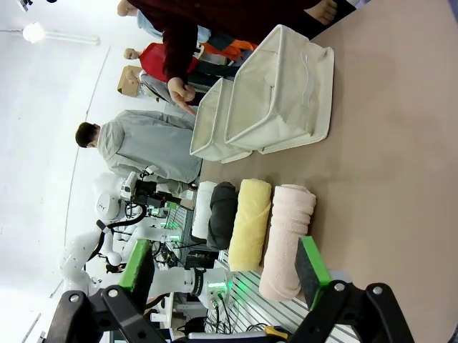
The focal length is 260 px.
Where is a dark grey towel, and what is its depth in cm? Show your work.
Pixel: (223, 203)
Edge pixels: (217, 249), (226, 182)
Size in the image = sqrt((226 - 217)^2 + (249 - 182)^2) = 68 px
Actual size: about 21.1 cm
Depth = focal length * actual size / size in the image = 260 * 21.1 / 68 = 80.7 cm
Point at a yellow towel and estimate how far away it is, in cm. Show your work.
Pixel: (250, 225)
Edge pixels: (241, 271), (258, 180)
Size in the image = sqrt((258 - 241)^2 + (271 - 180)^2) = 93 px
Actual size: about 21.8 cm
Depth = focal length * actual size / size in the image = 260 * 21.8 / 93 = 60.9 cm
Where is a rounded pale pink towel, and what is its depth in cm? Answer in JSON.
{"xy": [295, 203], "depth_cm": 44.7}
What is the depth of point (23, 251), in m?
3.699
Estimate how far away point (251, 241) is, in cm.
58.6
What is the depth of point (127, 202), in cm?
93.2
